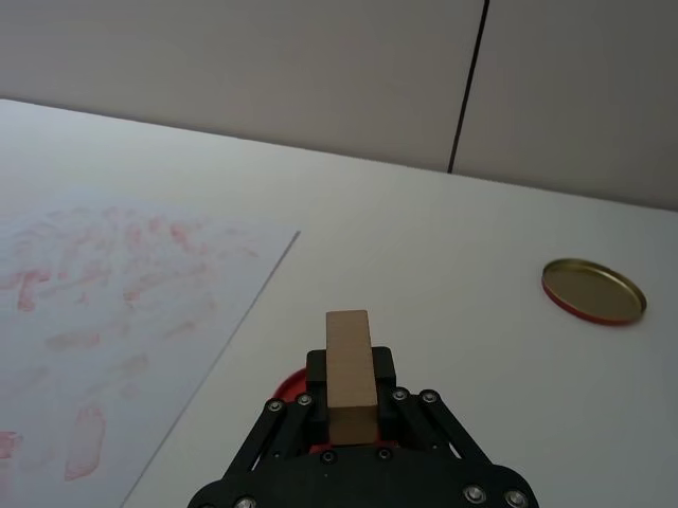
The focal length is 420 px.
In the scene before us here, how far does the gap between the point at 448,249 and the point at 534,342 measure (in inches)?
3.91

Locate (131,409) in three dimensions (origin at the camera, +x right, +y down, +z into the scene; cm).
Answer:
(-10.0, 7.5, 20.1)

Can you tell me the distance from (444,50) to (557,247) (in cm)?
19.9

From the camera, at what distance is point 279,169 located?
41.3 cm

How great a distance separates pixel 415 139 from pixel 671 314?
26.1cm

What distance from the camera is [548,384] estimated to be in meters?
0.230

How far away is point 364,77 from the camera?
1.324ft

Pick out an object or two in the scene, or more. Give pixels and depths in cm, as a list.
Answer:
- paper [117,308]: 25.4 cm
- stamp [352,369]: 15.1 cm

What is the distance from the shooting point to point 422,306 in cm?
27.6

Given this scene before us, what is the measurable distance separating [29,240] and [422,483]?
1.057 ft

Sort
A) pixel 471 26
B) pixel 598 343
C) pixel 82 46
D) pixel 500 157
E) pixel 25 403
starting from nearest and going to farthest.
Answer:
pixel 25 403, pixel 598 343, pixel 471 26, pixel 500 157, pixel 82 46

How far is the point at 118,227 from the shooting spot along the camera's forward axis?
1.058ft

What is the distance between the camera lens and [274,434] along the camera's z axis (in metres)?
0.133

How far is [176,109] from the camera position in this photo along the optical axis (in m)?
0.475

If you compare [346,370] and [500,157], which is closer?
[346,370]

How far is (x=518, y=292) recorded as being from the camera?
0.292 m

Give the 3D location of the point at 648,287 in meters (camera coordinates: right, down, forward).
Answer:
(0.229, 0.024, 0.304)

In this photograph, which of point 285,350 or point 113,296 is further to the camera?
point 113,296
